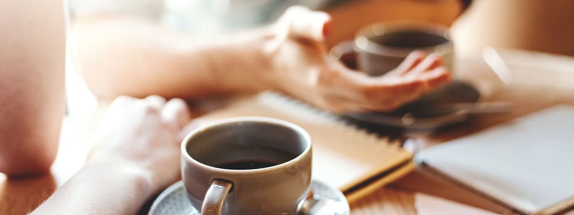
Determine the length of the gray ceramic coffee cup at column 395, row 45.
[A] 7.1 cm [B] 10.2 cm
B
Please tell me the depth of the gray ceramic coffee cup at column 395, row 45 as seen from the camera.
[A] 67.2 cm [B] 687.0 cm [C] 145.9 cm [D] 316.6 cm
A
